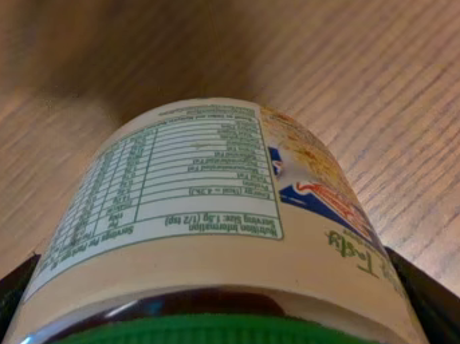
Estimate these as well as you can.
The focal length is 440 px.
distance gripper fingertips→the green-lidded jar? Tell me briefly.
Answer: Distance from the fingertips to the green-lidded jar: 4 cm.
